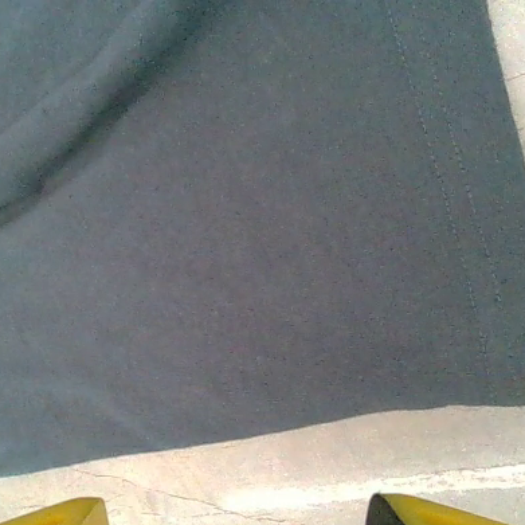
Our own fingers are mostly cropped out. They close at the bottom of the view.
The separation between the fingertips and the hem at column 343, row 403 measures 0.088 m.
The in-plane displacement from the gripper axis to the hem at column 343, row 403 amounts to 0.036 m to the right and 0.027 m down.
